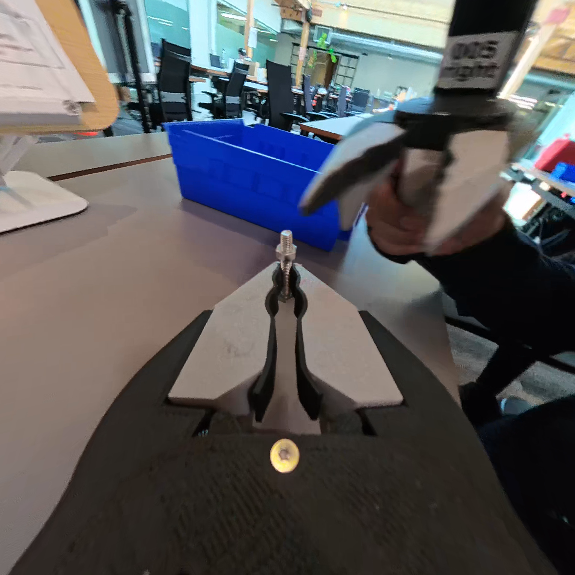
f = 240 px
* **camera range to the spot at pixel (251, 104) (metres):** 4.37
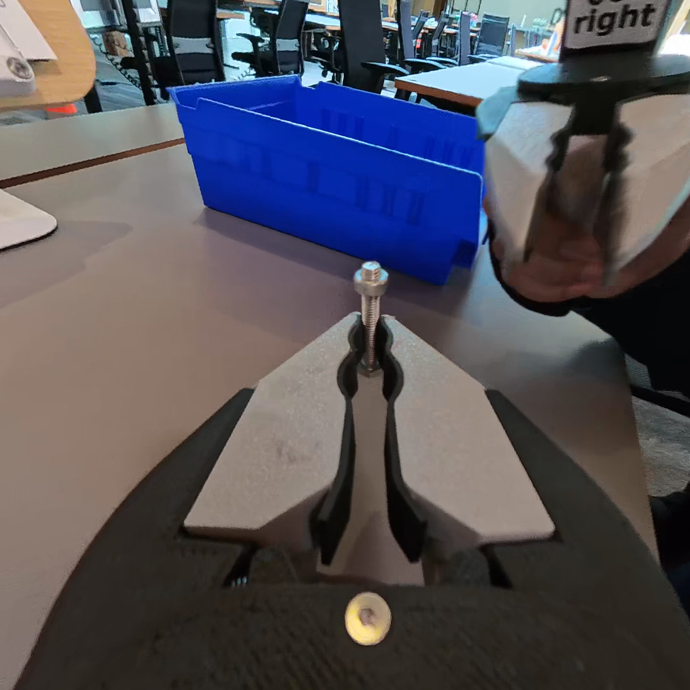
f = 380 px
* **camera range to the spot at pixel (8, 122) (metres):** 2.78
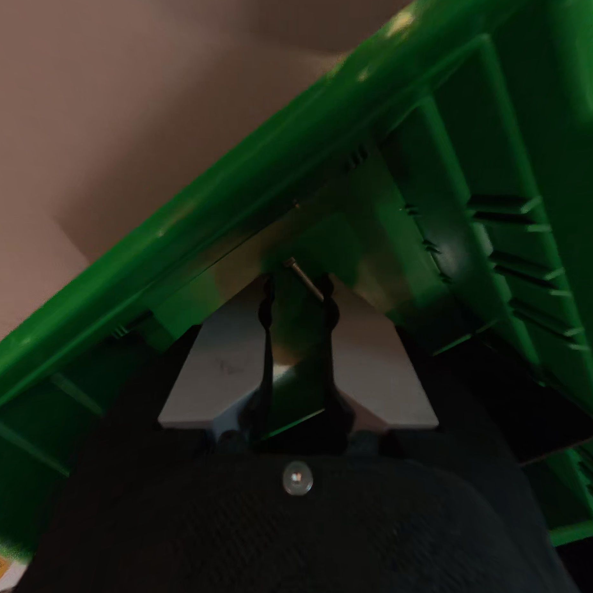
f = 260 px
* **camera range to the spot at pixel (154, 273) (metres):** 0.07
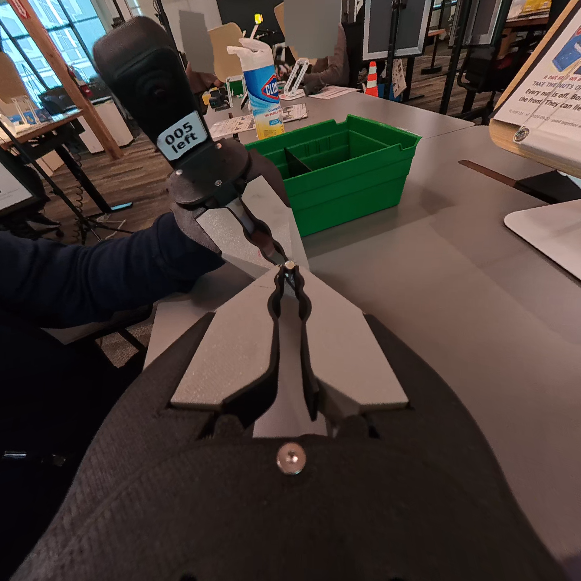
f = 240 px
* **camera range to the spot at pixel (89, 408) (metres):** 0.32
